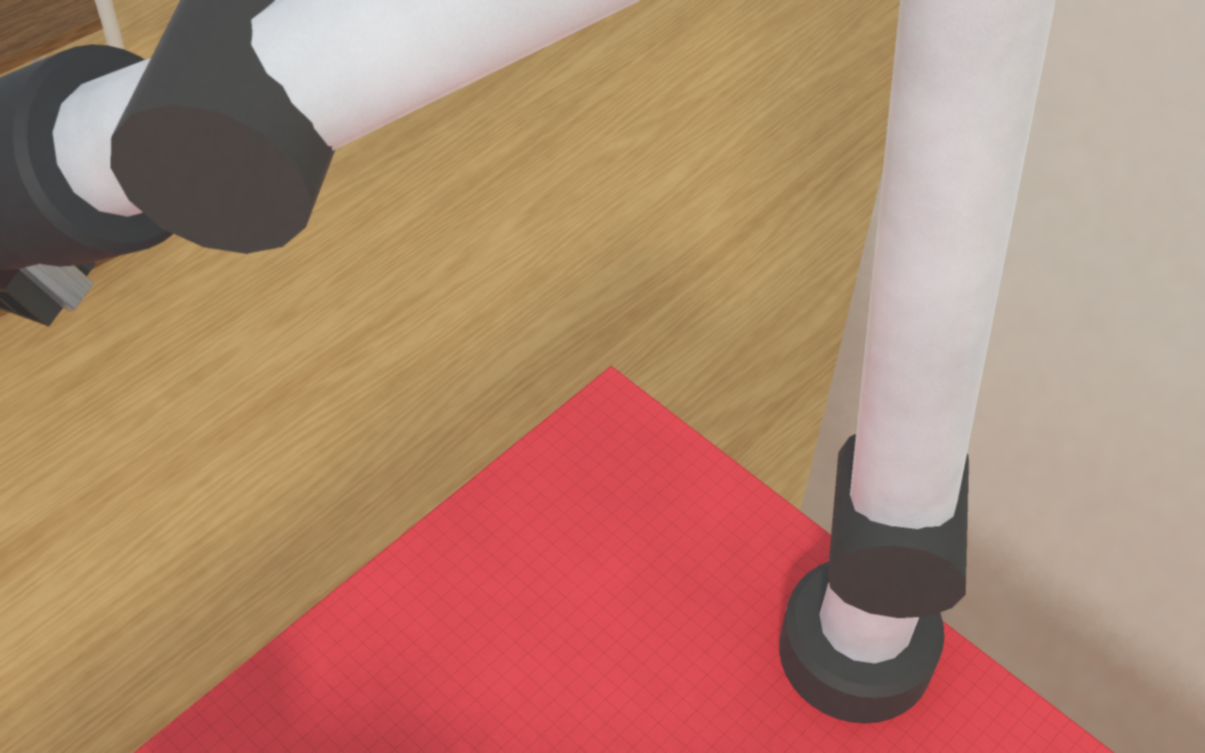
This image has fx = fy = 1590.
depth reading for the point at (x=844, y=560): 652 mm.
farther item, the point at (x=217, y=107) vs the point at (x=9, y=508): The point at (x=9, y=508).
the point at (x=217, y=107) ↔ the point at (x=187, y=96) distance: 9 mm.
farther from lens, the point at (x=187, y=96) or the point at (x=969, y=630): The point at (x=969, y=630).
the point at (x=910, y=661) observed depth: 735 mm.
true distance the point at (x=969, y=630) to the point at (x=844, y=560): 688 mm.
